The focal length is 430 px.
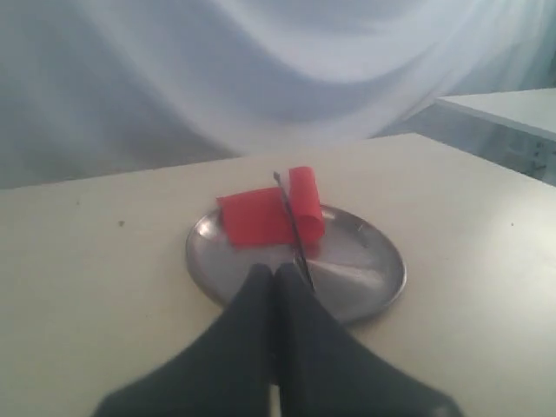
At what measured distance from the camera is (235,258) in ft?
1.702

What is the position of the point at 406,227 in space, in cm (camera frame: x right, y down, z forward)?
(19.4, 5.6, 64.2)

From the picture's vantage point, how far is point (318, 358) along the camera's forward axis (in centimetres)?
7.0

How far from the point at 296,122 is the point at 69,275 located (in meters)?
1.026

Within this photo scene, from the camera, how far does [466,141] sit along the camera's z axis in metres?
2.055

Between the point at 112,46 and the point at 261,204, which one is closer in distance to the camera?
the point at 261,204

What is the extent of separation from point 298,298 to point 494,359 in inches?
15.89

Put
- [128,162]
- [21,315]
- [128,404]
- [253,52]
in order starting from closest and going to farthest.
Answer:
1. [128,404]
2. [21,315]
3. [128,162]
4. [253,52]

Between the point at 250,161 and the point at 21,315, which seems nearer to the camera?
the point at 21,315

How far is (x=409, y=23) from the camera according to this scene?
152.0cm

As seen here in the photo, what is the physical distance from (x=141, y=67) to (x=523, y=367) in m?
0.922

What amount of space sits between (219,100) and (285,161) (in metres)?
0.413

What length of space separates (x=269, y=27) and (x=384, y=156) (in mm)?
514

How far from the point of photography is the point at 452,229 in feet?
2.134

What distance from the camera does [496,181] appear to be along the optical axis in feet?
2.848

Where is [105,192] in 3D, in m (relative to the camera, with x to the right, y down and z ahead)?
(-0.255, 0.004, 0.641)

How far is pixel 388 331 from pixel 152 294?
0.245 m

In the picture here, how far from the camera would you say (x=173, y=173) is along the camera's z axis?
28.90 inches

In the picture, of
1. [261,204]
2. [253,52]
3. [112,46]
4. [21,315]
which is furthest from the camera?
[253,52]

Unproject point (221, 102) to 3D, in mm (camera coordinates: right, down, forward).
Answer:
(-151, -242, 1183)

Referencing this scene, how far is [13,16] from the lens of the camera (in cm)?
80.7

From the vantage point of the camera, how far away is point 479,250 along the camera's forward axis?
60.0 cm

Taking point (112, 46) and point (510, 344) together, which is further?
point (112, 46)
